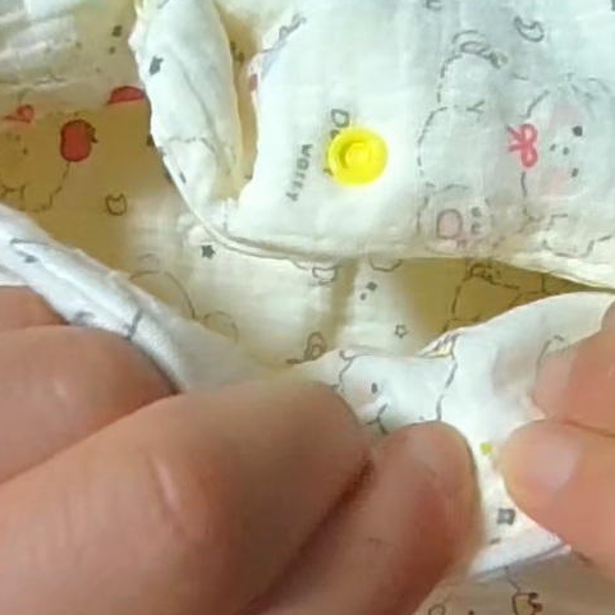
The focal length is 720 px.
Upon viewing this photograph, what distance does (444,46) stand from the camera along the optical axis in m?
0.13

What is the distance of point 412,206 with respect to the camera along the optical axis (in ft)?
0.41

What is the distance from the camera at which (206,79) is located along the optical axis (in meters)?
0.14

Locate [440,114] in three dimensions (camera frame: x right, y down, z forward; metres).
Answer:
(0.023, -0.033, 0.127)

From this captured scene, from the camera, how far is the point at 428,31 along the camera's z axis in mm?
132

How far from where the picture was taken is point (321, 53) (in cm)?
13.3

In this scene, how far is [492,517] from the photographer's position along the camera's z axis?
0.10 m

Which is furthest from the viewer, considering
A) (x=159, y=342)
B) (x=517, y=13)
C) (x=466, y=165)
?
(x=517, y=13)

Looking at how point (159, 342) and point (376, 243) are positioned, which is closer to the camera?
point (159, 342)

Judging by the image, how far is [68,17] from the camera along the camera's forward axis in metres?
0.16

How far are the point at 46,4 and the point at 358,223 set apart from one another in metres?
0.08

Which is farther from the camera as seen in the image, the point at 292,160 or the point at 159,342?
the point at 292,160

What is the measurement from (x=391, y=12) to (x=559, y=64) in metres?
0.03

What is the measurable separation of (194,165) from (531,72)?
0.06 m

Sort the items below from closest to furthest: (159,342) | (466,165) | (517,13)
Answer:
(159,342) < (466,165) < (517,13)

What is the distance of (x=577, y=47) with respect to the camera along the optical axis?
0.14 metres

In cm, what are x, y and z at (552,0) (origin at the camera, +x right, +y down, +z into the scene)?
(4.9, -6.1, 15.0)

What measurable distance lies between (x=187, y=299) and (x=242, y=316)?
0.62 inches

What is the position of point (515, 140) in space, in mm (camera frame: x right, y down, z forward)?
(37, -29, 129)

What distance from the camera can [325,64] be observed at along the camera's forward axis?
133 millimetres

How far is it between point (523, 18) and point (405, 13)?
0.03m

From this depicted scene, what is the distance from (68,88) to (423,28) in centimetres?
7.9

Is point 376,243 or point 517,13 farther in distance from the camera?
point 517,13
